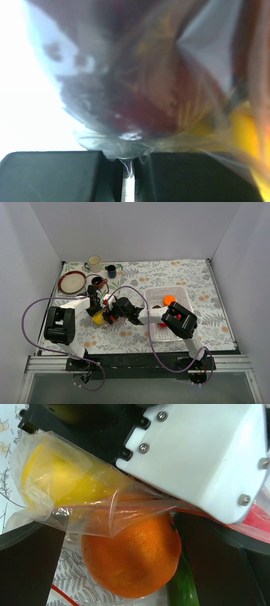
Taken left-right from the claw, the orange ball @ (130, 560) is located 5 mm to the right.
